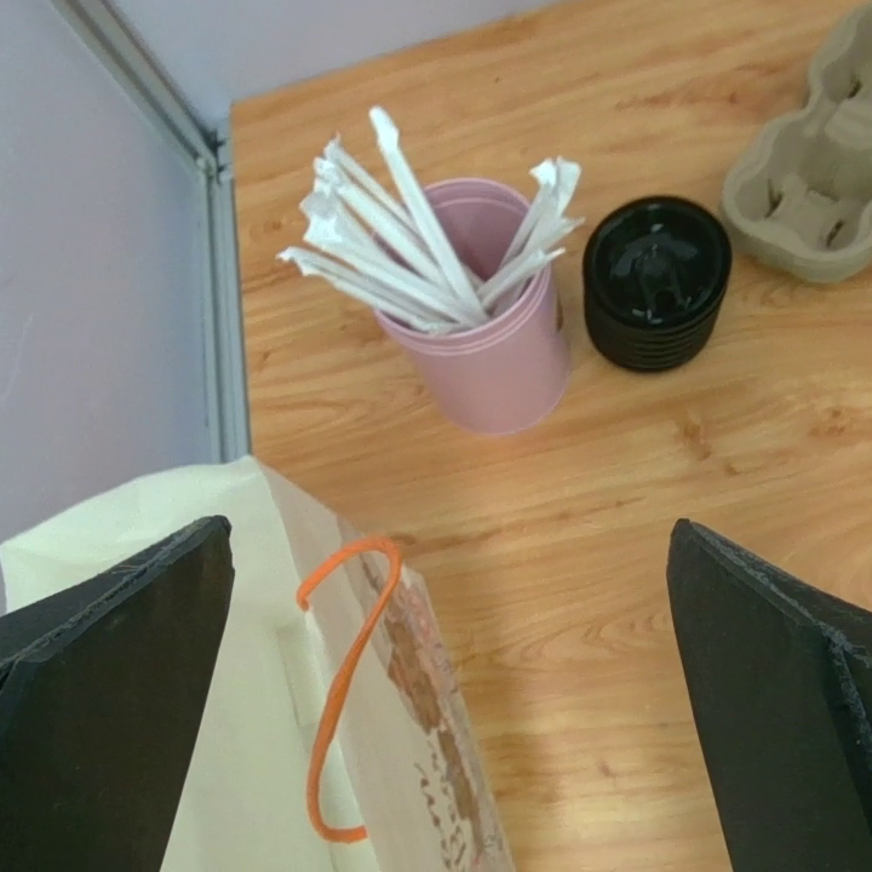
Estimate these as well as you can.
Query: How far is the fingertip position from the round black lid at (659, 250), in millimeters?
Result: 397 millimeters
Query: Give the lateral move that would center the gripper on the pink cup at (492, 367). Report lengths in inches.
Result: Right 0.9 inches
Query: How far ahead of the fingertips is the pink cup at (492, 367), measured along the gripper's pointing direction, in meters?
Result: 0.252 meters
